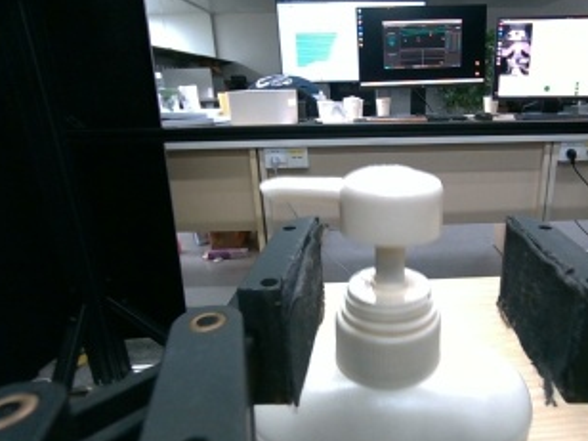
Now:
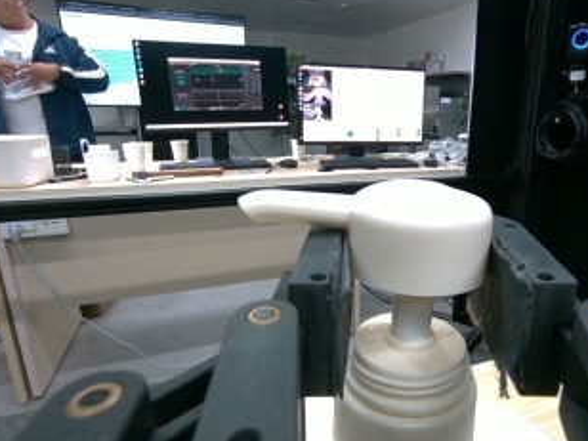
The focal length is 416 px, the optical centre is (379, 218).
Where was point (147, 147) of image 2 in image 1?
[360, 103]
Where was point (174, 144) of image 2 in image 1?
[379, 101]
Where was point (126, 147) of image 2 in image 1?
[347, 101]
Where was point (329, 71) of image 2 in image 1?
[530, 24]
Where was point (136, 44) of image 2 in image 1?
[359, 11]
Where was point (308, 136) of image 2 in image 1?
[503, 91]
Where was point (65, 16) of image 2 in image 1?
[281, 8]
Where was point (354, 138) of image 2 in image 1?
[550, 93]
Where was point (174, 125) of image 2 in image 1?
[383, 82]
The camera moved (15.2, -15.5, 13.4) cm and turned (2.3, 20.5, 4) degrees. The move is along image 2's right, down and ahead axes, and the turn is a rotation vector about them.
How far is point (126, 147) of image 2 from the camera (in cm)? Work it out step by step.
In image 1: (347, 101)
Lens distortion: small
Without the rotation = (347, 101) rotated by (-2.3, -20.5, -4) degrees = (179, 116)
Shift in x = 179 - 126 = 53 px
Pixels from centre = 179 - 379 = -200 px
Depth = (focal length * move right - pixels from centre * move ahead) / shift = (416 * 15.2 - (-200) * 13.4) / 53 = (6323.2 - (-2680)) / 53 = 9003.2 / 53 = 169.9 cm
